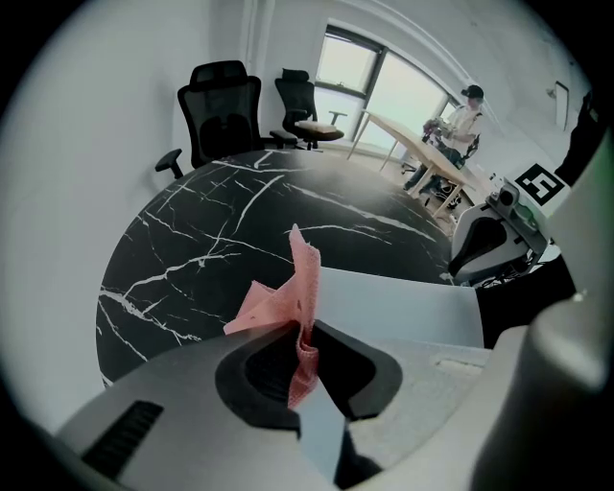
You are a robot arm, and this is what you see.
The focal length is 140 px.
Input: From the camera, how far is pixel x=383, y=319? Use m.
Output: around 0.12 metres
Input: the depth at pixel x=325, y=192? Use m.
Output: around 0.30 metres
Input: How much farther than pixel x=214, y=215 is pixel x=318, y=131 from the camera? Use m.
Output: around 0.99 metres
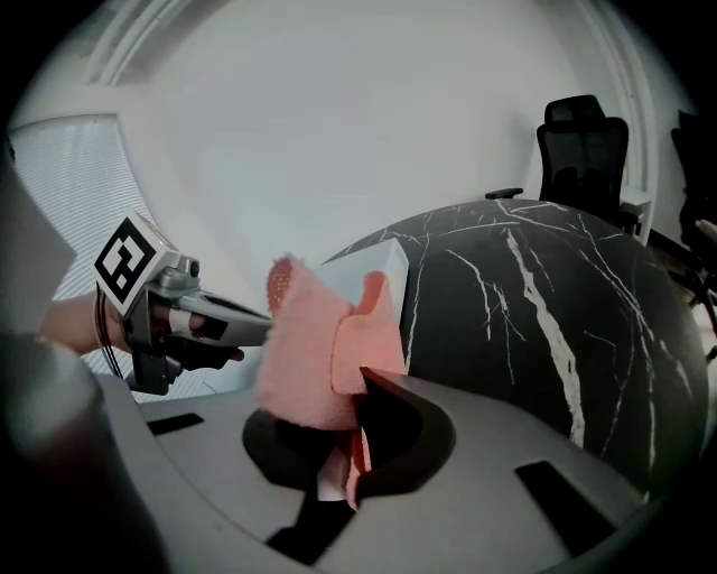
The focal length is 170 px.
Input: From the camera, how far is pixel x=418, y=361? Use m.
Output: around 0.16 metres
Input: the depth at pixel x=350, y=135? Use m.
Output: around 0.63 metres
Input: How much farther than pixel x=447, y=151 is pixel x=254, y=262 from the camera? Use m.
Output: around 0.35 metres
